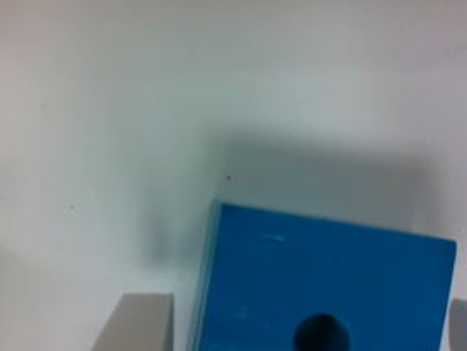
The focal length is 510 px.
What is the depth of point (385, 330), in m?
0.150
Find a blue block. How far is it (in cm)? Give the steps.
Location: (309, 298)
Opposite edges: (204, 290), (442, 326)
Size in the image = √((442 - 204)² + (326 - 290)²) = 241 px
Physical size ≈ 7.0 cm
Depth = focal length × physical size / size in the image = 510 × 7.0 / 241 = 14.8 cm
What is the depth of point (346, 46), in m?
0.177
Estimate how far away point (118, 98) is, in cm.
17.2
